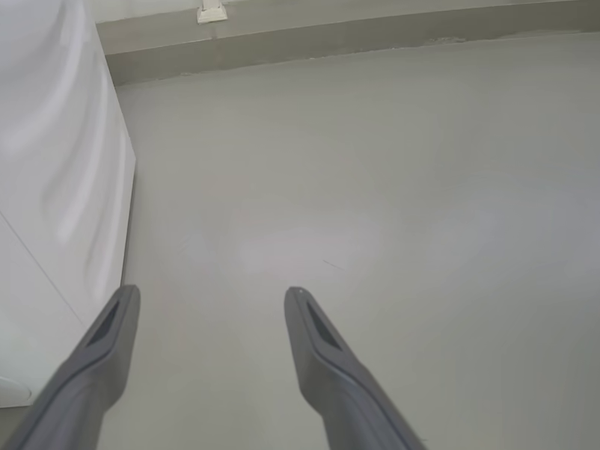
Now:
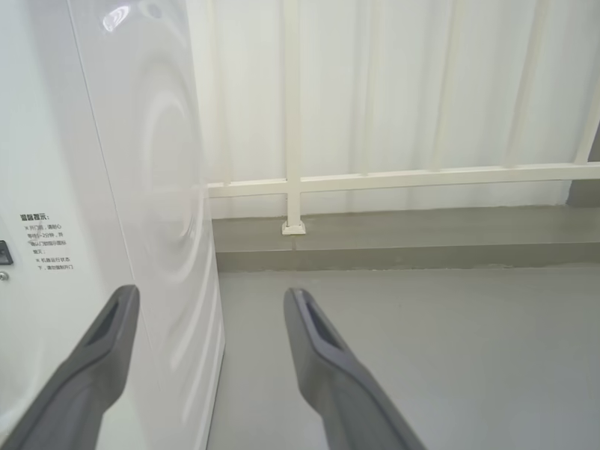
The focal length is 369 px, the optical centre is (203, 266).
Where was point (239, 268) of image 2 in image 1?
[146, 76]
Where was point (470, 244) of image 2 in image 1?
[423, 12]
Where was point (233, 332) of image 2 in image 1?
[146, 149]
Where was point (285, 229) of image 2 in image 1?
[201, 15]
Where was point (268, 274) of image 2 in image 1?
[185, 79]
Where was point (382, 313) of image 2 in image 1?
[322, 104]
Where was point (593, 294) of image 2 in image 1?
[549, 62]
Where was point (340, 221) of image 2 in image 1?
[268, 1]
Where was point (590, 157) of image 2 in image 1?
out of view
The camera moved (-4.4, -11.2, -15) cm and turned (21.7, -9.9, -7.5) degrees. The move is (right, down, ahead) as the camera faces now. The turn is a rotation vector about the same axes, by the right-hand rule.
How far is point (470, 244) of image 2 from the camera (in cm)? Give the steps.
Same point in image 1: (423, 12)
Lens distortion: too large to triangulate
Depth ~ 98.5 cm
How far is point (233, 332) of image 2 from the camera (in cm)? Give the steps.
Same point in image 1: (146, 149)
Lens distortion: small
Without the rotation = (146, 149) rotated by (-21.7, 9.9, 7.5) degrees = (218, 291)
Shift in y = 291 - 332 = -41 px
Pixels from centre = 291 - 266 = 25 px
Depth = (focal length * move down - pixels from centre * move ahead) / shift = (369 * (-11.2) - 25 * (-15)) / (-41) = (-4132.8 - (-375)) / (-41) = -3757.8 / (-41) = 91.7 cm
